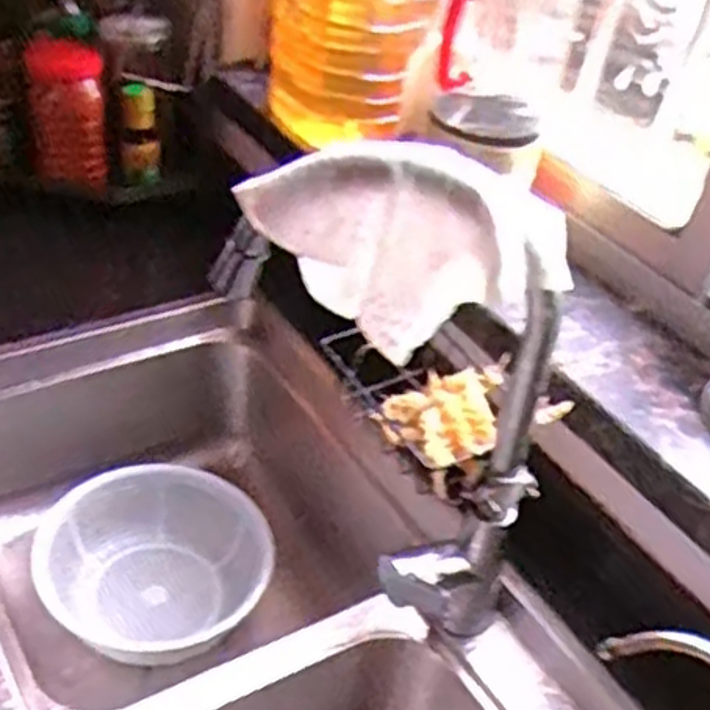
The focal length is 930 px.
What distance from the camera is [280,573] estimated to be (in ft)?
4.191

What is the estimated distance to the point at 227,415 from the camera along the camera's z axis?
3.691 feet

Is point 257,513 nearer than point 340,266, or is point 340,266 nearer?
point 340,266

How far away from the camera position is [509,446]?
0.673 meters

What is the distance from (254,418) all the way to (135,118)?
0.392 meters

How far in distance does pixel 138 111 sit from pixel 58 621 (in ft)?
1.980

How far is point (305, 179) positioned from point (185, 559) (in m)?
0.608

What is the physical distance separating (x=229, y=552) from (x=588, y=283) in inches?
19.54

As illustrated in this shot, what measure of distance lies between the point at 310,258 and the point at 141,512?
0.547m

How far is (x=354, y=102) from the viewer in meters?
1.036

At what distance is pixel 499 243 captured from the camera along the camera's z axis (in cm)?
55.6

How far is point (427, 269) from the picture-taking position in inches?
23.28

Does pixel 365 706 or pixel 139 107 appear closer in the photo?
pixel 365 706

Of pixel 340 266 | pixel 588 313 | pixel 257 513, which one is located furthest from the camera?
pixel 257 513

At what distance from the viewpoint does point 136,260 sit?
1240 millimetres

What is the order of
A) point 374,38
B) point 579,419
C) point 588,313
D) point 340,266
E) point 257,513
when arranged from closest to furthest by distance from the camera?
point 340,266, point 579,419, point 588,313, point 374,38, point 257,513

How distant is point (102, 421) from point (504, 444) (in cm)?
55.5

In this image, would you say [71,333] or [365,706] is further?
[71,333]

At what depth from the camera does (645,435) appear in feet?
2.365

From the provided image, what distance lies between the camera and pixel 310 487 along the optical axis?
1.218 m

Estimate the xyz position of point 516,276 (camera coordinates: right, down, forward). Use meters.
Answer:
(0.098, -0.047, 0.573)

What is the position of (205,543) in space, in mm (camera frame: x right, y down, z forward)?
(-172, 217, 1051)

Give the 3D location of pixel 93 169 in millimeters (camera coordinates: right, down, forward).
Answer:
(-332, -234, 1177)
